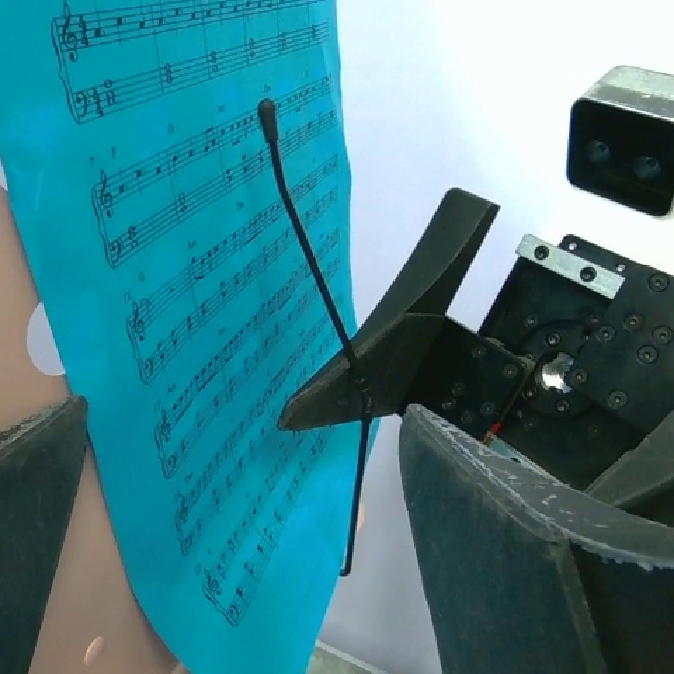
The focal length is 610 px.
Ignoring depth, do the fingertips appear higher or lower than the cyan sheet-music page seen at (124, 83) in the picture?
lower
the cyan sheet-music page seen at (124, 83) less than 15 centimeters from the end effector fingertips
yes
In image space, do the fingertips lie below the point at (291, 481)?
no
